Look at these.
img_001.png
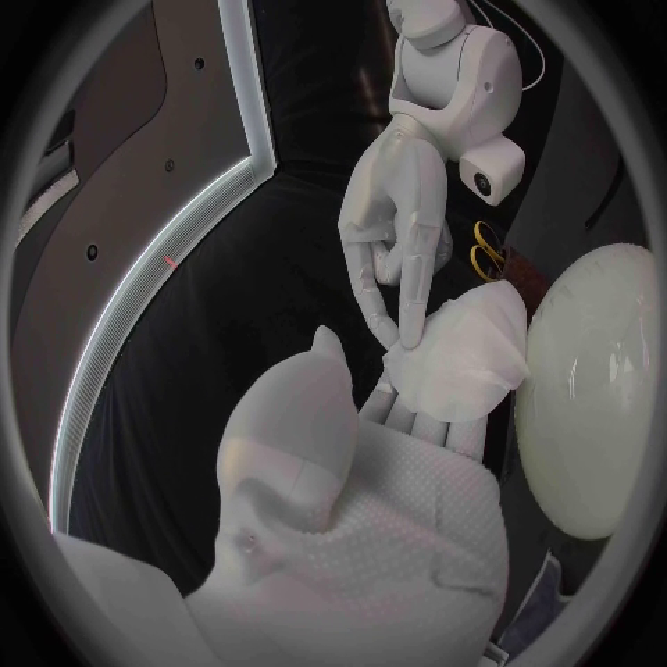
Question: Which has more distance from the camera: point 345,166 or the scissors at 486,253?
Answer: point 345,166

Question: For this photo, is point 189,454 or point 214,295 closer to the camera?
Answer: point 189,454

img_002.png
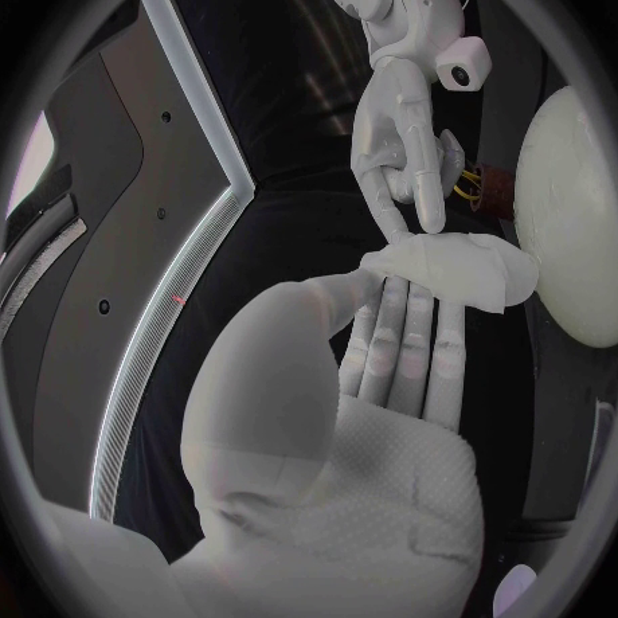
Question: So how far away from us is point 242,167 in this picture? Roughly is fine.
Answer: approximately 134 cm

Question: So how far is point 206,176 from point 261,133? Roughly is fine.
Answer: approximately 49 cm

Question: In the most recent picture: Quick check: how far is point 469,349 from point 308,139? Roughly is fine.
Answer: approximately 132 cm

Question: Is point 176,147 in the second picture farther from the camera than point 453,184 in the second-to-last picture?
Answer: yes

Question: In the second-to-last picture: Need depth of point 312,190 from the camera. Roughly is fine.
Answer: approximately 112 cm

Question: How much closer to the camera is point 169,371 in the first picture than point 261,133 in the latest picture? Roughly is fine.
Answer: 42 cm

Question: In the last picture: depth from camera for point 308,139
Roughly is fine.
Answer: approximately 106 cm

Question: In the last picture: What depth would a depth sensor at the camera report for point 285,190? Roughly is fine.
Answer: approximately 133 cm

